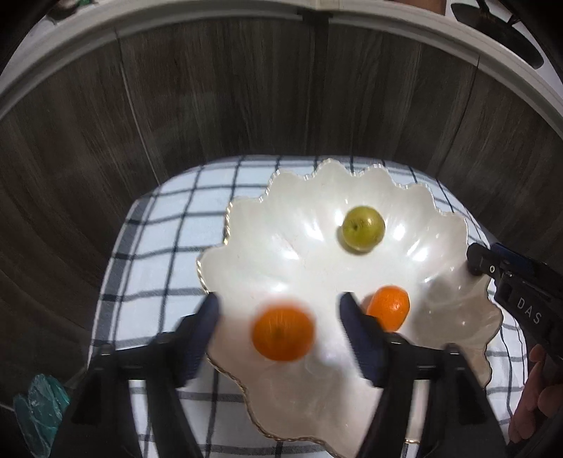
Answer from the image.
> I'd like to know how much farther point (219,112) is than point (393,288) from where the camera is. In inches, please. Digits only.
7.9
> What's the distance from my viewpoint to point (150,326) in inches? Digits only.
7.1
> In this photo, does point (282,141) lie less than 10 inches from the point the shot was taken from?
no
> From this vantage point, how far off is point (358,253) in inches? Digits only.
9.2
